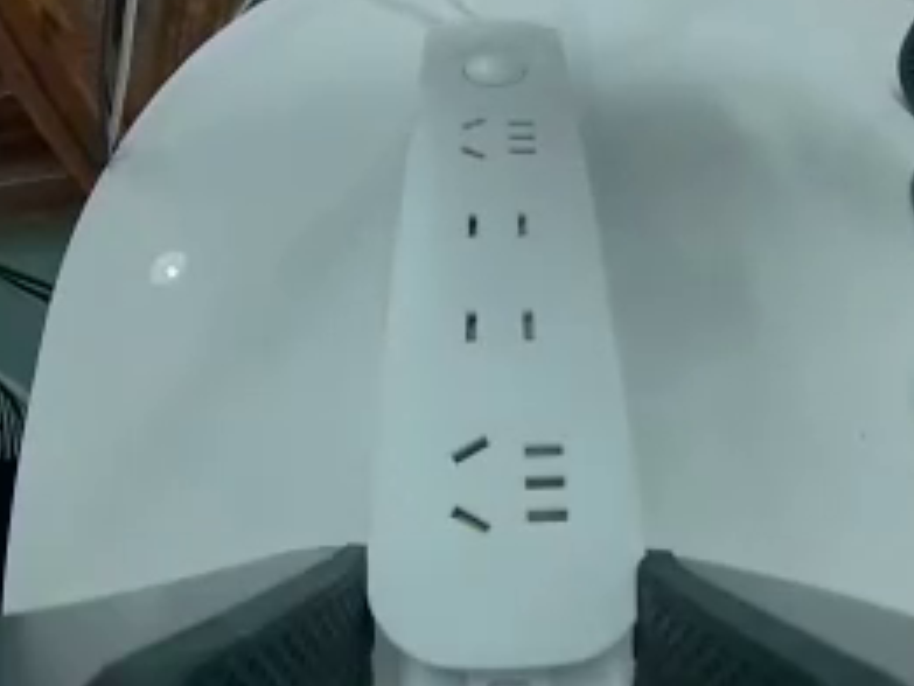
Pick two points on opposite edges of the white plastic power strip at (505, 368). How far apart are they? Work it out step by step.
Actual span ≈ 5.0 cm
Edge pixels: (382, 362), (620, 374)
Span in the image = √((620 − 382)² + (374 − 362)²) = 238 px
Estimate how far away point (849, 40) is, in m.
0.249
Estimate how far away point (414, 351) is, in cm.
11.1
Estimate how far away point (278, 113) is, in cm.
21.8
